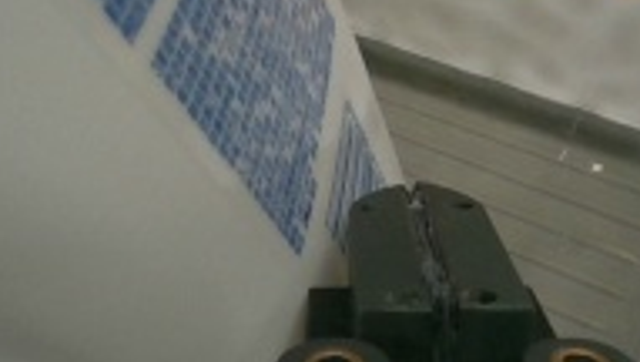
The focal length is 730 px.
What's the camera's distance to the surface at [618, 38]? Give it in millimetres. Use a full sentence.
The surface at [618, 38] has a depth from the camera of 178 mm.
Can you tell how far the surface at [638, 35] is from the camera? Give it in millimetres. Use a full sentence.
Along the camera's viewing axis, the surface at [638, 35] is 173 mm out.
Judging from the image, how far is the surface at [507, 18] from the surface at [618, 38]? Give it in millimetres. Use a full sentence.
The direct distance between the surface at [507, 18] and the surface at [618, 38] works out to 29 mm.
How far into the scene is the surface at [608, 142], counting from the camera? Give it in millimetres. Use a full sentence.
From the viewpoint of this photo, the surface at [608, 142] is 195 mm away.
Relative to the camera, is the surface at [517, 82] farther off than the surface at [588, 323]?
yes
